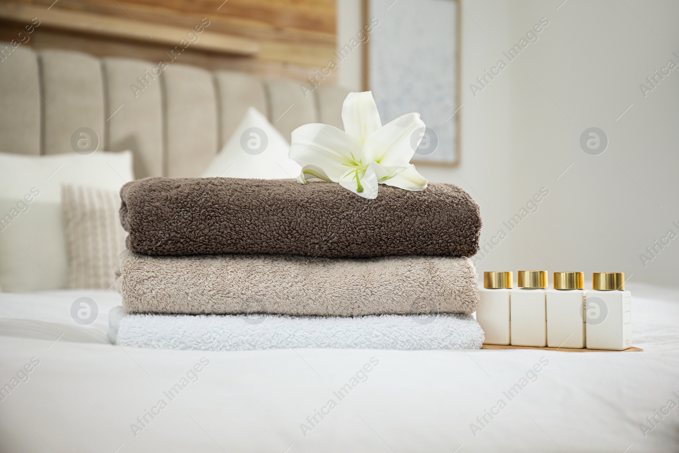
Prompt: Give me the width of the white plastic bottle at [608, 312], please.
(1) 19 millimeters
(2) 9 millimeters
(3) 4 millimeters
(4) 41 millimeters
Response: 4

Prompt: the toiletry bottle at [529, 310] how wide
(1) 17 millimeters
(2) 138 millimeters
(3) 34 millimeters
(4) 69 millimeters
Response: 3

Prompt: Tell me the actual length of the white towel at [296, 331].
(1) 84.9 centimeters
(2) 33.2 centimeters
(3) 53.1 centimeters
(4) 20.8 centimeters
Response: 2

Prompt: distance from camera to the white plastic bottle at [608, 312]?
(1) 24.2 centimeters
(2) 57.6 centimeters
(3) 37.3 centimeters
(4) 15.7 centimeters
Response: 2

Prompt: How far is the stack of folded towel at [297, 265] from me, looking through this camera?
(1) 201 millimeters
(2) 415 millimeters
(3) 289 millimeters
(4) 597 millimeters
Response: 4

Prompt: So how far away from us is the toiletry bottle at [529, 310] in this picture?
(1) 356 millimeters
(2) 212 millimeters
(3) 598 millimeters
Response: 3

